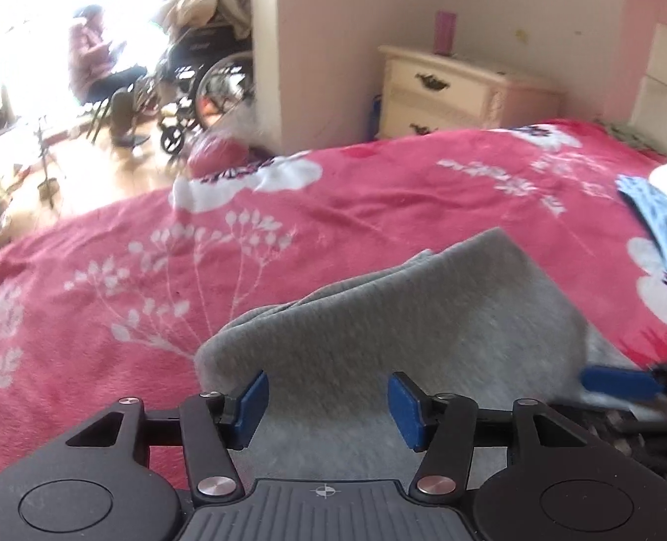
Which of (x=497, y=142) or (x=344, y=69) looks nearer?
(x=497, y=142)

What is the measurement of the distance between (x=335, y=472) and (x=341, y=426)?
0.079 feet

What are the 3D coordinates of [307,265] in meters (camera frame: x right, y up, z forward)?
(-0.022, 0.004, 0.308)

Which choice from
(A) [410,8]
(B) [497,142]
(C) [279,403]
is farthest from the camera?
(A) [410,8]

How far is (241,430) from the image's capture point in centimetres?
9.7

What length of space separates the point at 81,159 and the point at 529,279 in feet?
7.81

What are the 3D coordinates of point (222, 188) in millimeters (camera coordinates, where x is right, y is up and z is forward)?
(-122, 92, 394)

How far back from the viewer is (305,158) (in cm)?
46.6

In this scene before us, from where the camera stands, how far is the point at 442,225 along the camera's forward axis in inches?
14.36

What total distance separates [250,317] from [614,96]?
3.914ft

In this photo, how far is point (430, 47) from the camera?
118.3 centimetres

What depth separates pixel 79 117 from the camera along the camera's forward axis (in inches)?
81.05

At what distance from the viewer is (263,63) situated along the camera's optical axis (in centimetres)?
130.0

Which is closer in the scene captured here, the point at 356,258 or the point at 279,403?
the point at 279,403

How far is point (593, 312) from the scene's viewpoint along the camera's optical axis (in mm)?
282

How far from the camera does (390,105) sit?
1.27 metres

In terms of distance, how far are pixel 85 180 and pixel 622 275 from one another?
2080mm

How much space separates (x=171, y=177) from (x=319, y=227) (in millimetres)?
1446

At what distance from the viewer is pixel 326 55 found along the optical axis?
4.023 feet

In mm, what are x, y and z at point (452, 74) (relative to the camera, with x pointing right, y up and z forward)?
(359, 598, 969)

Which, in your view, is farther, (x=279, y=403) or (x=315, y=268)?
(x=315, y=268)

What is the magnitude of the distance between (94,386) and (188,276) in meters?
0.12

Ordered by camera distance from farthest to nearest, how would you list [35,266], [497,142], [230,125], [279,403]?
1. [230,125]
2. [497,142]
3. [35,266]
4. [279,403]
